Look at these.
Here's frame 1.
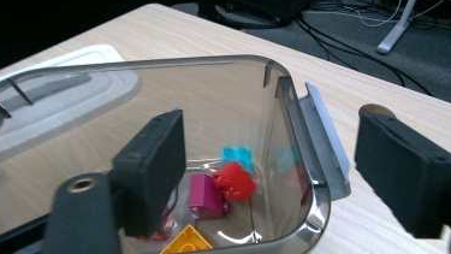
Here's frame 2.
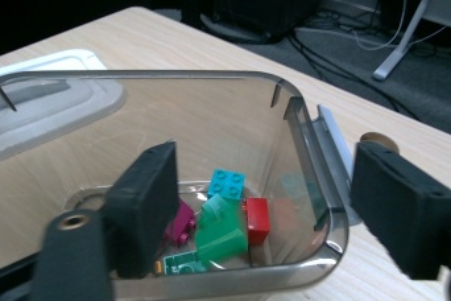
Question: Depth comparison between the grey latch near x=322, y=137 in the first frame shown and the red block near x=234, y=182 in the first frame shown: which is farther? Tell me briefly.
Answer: It's the red block.

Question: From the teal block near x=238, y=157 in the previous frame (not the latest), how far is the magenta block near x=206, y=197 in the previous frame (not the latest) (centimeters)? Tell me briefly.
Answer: It's about 5.9 cm.

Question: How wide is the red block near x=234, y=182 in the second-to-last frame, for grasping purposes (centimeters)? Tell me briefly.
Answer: It measures about 3.0 cm.

